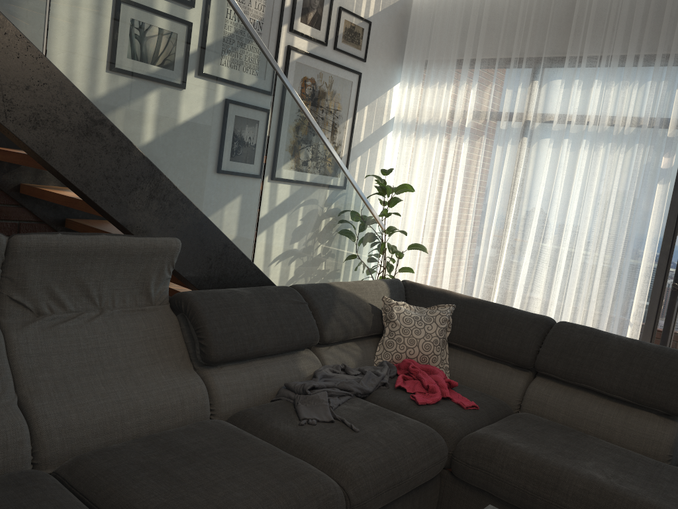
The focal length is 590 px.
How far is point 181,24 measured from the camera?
92.4 inches

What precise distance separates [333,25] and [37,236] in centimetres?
337

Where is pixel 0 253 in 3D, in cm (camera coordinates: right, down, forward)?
(-105, 0, 182)

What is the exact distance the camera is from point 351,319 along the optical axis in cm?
292

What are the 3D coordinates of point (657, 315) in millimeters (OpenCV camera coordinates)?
(2274, 433, 4197)

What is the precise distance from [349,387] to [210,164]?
1138mm

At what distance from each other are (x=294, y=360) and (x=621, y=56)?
3.27 metres

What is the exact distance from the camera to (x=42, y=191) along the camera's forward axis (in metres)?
2.92

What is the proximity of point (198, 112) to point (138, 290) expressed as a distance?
0.80 metres

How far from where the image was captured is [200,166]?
8.34 feet

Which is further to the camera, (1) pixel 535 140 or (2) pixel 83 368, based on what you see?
(1) pixel 535 140

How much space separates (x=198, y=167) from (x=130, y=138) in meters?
0.34

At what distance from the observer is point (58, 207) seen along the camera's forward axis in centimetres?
325

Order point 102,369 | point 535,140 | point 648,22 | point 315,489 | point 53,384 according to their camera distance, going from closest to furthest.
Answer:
point 315,489 < point 53,384 < point 102,369 < point 648,22 < point 535,140

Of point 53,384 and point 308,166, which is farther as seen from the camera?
point 308,166

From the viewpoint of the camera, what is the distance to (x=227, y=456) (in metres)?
1.81

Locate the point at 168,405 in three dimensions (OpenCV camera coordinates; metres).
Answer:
(-0.60, 0.53, 2.06)

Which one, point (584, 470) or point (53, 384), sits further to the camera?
point (584, 470)

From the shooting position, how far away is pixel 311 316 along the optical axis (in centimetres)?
272

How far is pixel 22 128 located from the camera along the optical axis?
1931mm

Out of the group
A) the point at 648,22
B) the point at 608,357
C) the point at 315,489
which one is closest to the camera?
the point at 315,489

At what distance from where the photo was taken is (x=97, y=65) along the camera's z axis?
2124mm

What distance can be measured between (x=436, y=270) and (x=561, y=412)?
97.1 inches
